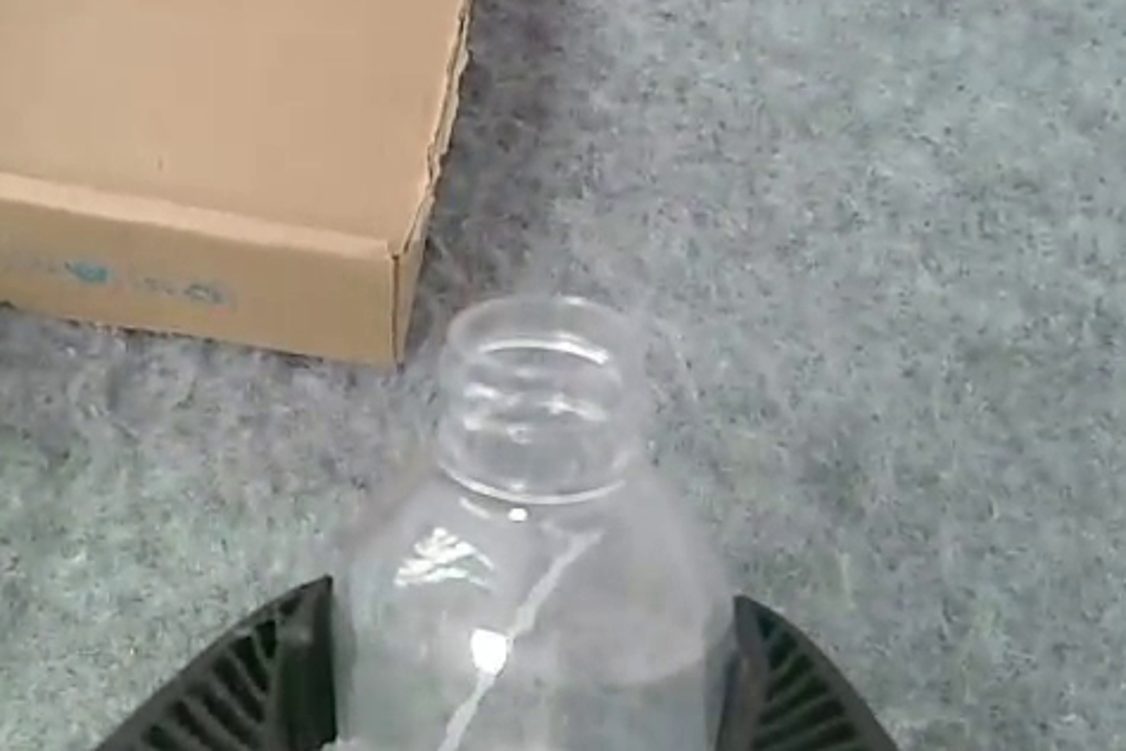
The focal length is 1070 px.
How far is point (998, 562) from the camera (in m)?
0.236
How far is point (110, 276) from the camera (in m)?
0.216
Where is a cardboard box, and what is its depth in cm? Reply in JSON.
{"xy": [155, 105], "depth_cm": 26.1}
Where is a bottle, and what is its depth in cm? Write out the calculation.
Location: (530, 609)
Endpoints: (336, 658), (725, 658)
Span in pixels = 725 - 336 = 389 px
Physical span: about 4.5 cm
Depth = focal length * physical span / span in pixels = 1070 * 4.5 / 389 = 12.4 cm
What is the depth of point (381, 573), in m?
0.126
